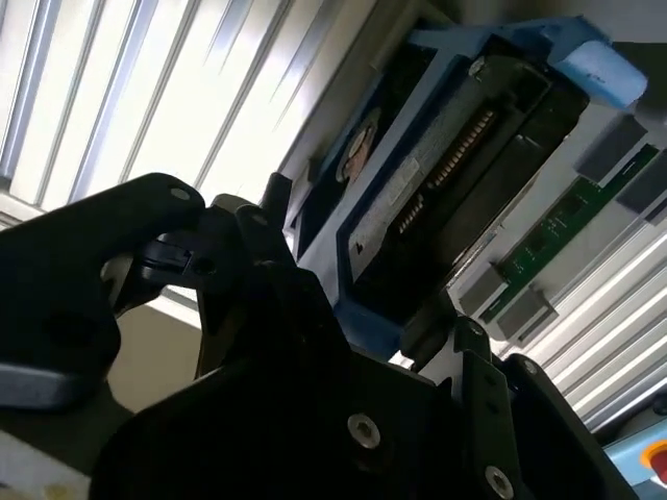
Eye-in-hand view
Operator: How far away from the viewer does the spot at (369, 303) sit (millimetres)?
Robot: 105 millimetres
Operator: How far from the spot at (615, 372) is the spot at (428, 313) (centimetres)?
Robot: 30.4 centimetres
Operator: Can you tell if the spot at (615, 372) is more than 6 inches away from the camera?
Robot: yes
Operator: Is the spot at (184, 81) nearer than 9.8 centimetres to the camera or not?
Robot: no
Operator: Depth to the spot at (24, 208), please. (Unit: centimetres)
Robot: 25.2 centimetres
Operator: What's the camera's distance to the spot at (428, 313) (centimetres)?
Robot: 12.3 centimetres
